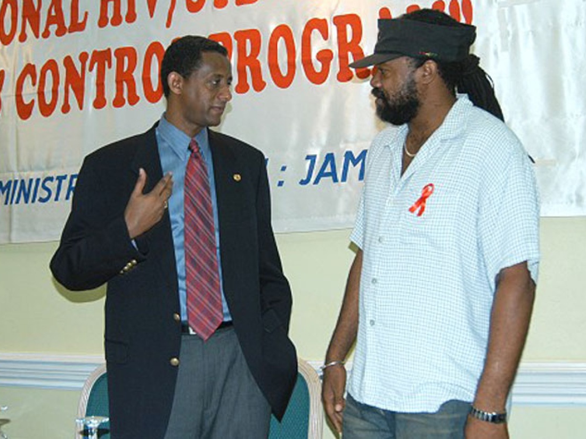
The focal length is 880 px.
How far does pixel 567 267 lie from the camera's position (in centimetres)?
260

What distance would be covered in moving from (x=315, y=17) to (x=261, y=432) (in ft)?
4.56

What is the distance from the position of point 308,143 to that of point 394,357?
1.26m

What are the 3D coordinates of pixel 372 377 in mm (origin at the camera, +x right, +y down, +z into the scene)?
(162, 321, 1788)

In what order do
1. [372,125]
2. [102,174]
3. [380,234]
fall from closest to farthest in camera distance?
[380,234] < [102,174] < [372,125]

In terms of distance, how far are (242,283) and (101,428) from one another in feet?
1.56

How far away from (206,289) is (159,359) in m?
0.20

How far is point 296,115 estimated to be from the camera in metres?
2.91

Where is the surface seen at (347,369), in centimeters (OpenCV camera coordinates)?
(18, 49, 286)

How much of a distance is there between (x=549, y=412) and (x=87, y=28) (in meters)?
2.13

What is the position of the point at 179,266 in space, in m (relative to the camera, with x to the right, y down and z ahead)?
(-0.27, 0.11, 2.13)

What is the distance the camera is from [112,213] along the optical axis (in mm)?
2201

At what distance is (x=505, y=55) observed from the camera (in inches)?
103

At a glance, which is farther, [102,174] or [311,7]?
[311,7]

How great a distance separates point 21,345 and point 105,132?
0.94m

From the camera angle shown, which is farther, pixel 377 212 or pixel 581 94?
pixel 581 94

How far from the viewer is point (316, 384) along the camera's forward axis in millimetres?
2403

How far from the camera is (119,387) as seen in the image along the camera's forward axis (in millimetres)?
2097

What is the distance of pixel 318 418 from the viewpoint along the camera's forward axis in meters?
2.33

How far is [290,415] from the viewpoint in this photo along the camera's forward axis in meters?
2.44

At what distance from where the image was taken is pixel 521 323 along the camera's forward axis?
5.46 ft

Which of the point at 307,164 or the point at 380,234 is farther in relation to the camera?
the point at 307,164

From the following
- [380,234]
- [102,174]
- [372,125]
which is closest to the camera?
[380,234]
